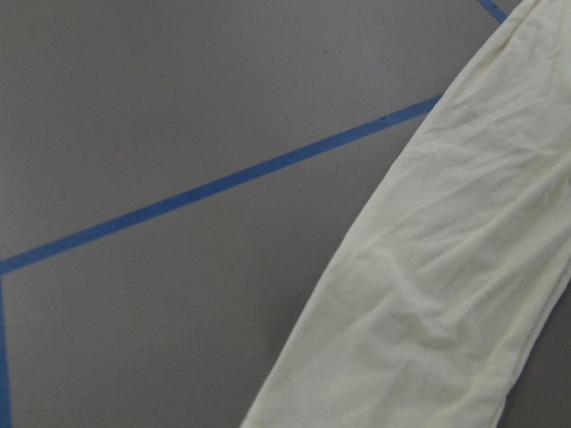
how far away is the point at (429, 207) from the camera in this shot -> Approx. 0.251 m
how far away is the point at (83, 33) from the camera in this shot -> Approx. 0.350 m
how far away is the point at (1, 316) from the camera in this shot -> Approx. 0.238 m
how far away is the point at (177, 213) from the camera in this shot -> Approx. 0.263 m
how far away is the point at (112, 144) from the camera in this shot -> Approx. 0.293 m
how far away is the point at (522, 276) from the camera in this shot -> Approx. 0.227 m
